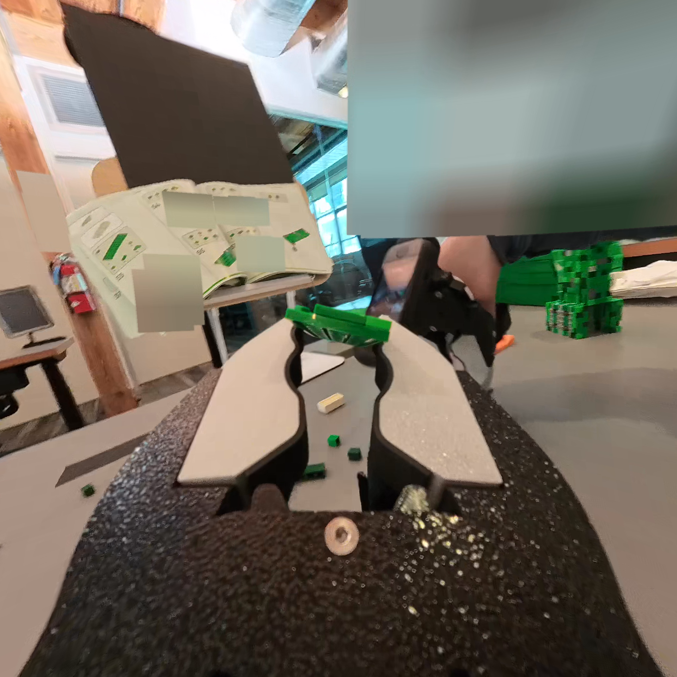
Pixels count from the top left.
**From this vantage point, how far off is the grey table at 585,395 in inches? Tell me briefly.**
The depth of the grey table at 585,395 is 11 inches.

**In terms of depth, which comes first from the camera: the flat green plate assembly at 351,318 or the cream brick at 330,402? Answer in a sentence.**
Between the cream brick at 330,402 and the flat green plate assembly at 351,318, the nearer to the camera turns out to be the flat green plate assembly.

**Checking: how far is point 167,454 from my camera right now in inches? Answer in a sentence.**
Seen from the camera, point 167,454 lies at a depth of 3 inches.

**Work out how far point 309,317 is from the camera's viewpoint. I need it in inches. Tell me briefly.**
Along the camera's viewing axis, point 309,317 is 4 inches out.

